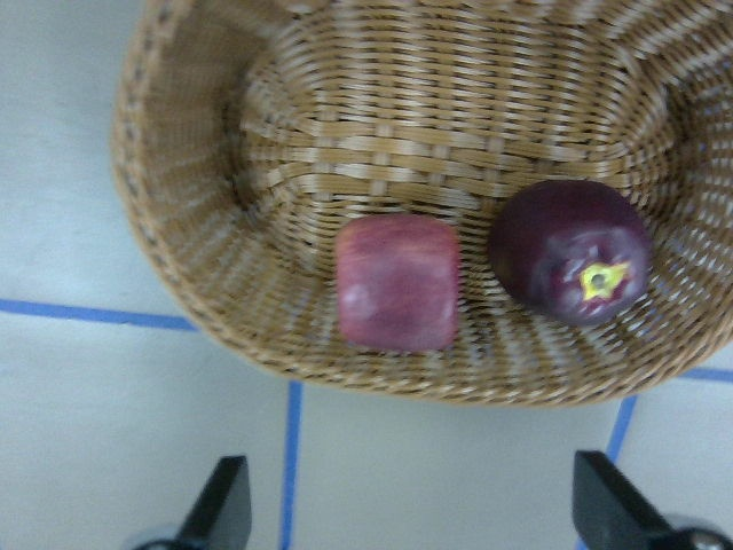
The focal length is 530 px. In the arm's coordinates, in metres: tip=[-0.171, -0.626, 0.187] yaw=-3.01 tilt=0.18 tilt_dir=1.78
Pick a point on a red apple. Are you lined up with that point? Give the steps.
Red apple: pixel (395, 258)
Spot straight below the gripper: (388, 324)
Gap right in the image ≈ 0.004 m
Gap up in the image ≈ 0.033 m
Image right, in the arm's axes = (cos(yaw), sin(yaw)) = (cos(-3.01), sin(-3.01)) = (-0.991, -0.131)
Image up, in the arm's axes = (-sin(yaw), cos(yaw)) = (0.131, -0.991)
Move = gap right * image right + gap up * image up = 0.004 * (-0.991, -0.131) + 0.033 * (0.131, -0.991) = (0.000, -0.033) m
Goal = tip + move = (-0.171, -0.626) + (0.000, -0.033) = (-0.171, -0.659) m
Length of the move = sqrt(0.000^2 + (-0.033)^2) = 0.033 m
Lined up (within 0.02 m)? 0.033 >= 0.02, so no
